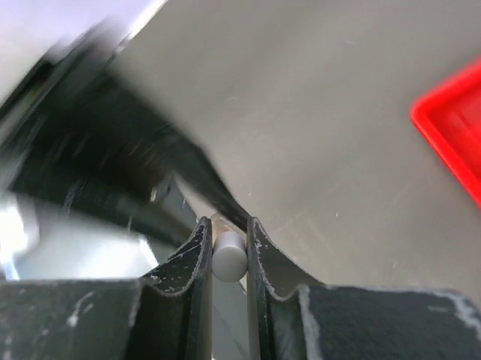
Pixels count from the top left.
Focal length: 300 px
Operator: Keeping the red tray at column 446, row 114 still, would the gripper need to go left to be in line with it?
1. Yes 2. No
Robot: 2
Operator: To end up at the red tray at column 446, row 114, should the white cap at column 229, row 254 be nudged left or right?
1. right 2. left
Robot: 1
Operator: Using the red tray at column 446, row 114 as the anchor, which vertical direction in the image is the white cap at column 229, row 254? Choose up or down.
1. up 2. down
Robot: 2
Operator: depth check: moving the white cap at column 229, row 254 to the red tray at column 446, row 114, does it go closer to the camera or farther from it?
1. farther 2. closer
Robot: 1
